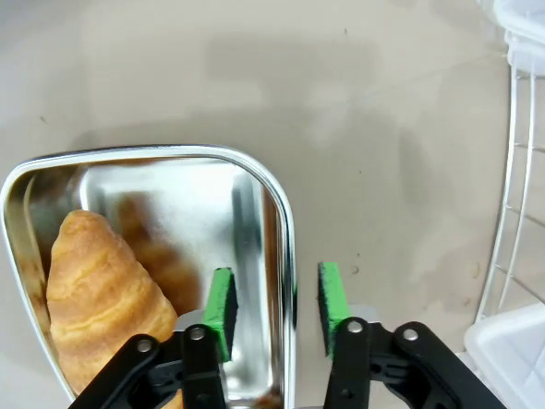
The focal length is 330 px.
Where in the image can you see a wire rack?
(531, 213)

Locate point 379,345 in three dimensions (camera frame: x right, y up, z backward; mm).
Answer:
(34, -45, -97)

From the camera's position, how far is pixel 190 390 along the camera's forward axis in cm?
7.6

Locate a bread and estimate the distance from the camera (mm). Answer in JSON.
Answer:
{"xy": [98, 287], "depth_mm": 130}

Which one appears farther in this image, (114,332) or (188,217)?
(188,217)

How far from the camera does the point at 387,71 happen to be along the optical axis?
146 millimetres

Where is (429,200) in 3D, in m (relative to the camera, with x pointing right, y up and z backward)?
(0.083, 0.002, -0.164)

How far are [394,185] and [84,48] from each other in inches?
6.92

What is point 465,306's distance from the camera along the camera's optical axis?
183 mm

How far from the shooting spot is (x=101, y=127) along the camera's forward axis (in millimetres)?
156

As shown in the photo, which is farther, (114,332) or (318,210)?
(318,210)

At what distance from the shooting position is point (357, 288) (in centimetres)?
18.0

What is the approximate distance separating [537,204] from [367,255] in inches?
4.58

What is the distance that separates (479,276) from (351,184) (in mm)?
105

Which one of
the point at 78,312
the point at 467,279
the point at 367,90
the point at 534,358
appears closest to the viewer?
the point at 78,312

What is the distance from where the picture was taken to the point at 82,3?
135 millimetres

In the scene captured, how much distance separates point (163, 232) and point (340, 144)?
0.099m

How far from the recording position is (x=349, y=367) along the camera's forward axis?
0.084 metres

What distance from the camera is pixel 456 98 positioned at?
148 mm
